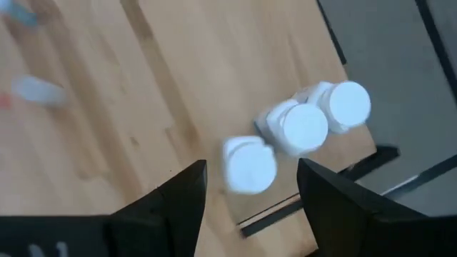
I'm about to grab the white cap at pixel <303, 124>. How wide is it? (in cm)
I'd say 3.8 cm.
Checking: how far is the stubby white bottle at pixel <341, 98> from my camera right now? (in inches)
It's 7.5 in away.
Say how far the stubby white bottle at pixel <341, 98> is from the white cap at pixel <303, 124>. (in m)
The distance is about 0.041 m.
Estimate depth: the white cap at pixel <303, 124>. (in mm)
182 mm, roughly.
